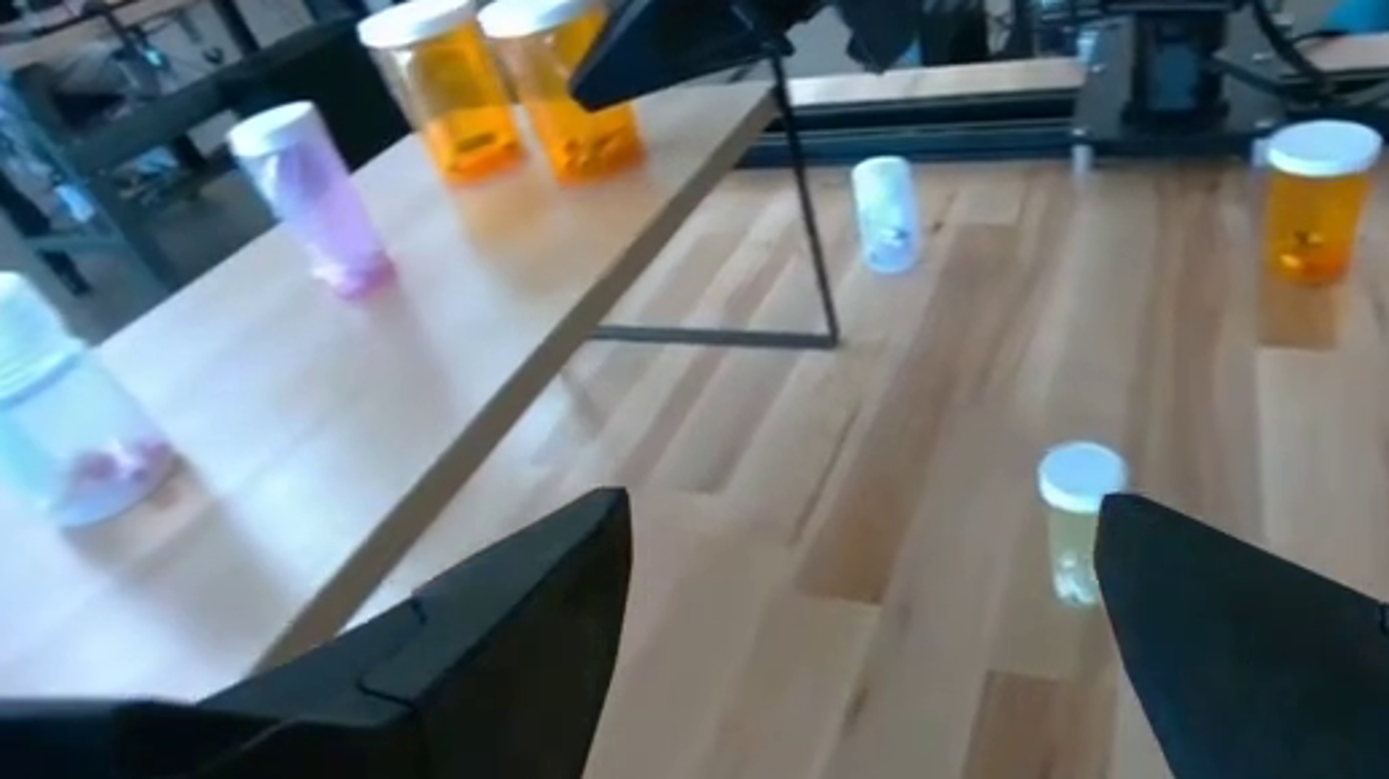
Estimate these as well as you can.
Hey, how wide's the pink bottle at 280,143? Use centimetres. 2.6 cm
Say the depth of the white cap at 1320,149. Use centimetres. 40.4 cm
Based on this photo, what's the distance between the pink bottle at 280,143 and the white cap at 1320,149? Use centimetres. 43.0 cm
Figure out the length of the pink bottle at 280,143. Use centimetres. 6.4 cm
